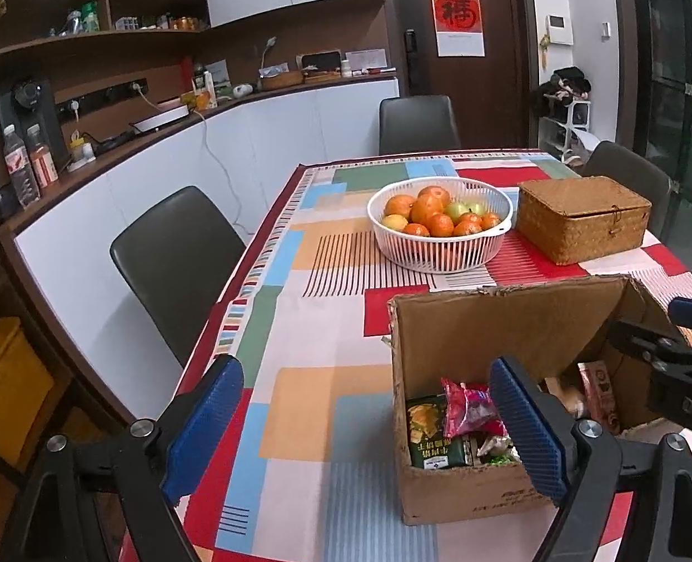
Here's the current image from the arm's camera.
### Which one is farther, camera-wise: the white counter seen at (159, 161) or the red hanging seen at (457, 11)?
That's the red hanging.

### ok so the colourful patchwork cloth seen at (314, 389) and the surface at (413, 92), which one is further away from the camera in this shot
The surface at (413, 92) is the more distant one.

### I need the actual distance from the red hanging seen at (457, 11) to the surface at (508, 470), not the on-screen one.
About 2493 millimetres apart.

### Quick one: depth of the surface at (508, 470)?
It's about 146 millimetres away.

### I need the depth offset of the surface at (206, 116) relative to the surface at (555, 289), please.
About 1094 millimetres further away.

